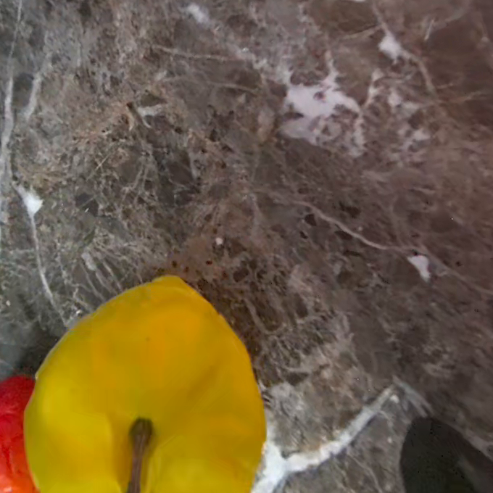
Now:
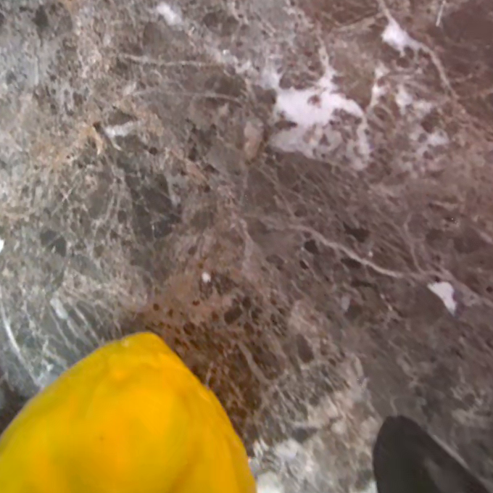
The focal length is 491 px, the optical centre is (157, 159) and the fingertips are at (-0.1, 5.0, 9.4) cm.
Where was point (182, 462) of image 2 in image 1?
[210, 362]
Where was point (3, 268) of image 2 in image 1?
[41, 224]
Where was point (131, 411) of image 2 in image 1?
[170, 322]
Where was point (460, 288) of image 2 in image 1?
[433, 261]
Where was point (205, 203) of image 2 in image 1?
[221, 177]
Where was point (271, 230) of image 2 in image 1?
[277, 204]
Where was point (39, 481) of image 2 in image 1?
[96, 368]
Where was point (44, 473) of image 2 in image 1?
[100, 362]
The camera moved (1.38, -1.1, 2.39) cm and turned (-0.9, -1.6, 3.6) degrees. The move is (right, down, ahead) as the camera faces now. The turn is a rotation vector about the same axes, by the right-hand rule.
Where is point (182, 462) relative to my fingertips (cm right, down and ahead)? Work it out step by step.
Same point in image 1: (210, 362)
Lens distortion: small
Corrected for the turn = (210, 362) rotated by (0.9, 1.6, -3.6) degrees = (236, 350)
Shift in y = 350 − 462 = -112 px
Pixels from centre = 350 − 159 = 191 px
Depth = (focal length × move down − pixels from centre × move ahead) ÷ shift = (491 × (-1.1) − 191 × 2.39) ÷ (-112) = (-540.1 − 456.49) ÷ (-112) = -996.59 ÷ (-112) = 8.9 cm
Right of the camera ≈ 0.5 cm
Down from the camera ≈ 5.1 cm
From the fingertips = (right, down, depth) − fingertips = (0.5, 5.1, 8.9) − (-0.1, 5.0, 9.4) = (0.6, 0.1, -0.5) cm
Between the fingers? yes
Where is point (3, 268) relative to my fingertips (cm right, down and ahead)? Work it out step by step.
Same point in image 1: (41, 224)
Lens distortion: small
Corrected for the turn = (41, 224) rotated by (0.9, 1.6, -3.6) degrees = (60, 222)
Shift in x = 60 − 3 = 57 px
Pixels from centre = 60 − 157 = -97 px
Depth = (focal length × move right − pixels from centre × move ahead) ÷ shift = (491 × 1.38 − (-97) × 2.39) ÷ 57 = (677.58 − (-231.83)) ÷ 57 = 909.41 ÷ 57 = 16.0 cm
Right of the camera ≈ -5.0 cm
Down from the camera ≈ 3.3 cm
From the fingertips = (right, down, depth) − fingertips = (-5.0, 3.3, 16.0) − (-0.1, 5.0, 9.4) = (-4.9, -1.7, 6.6) cm
Between the fingers? no
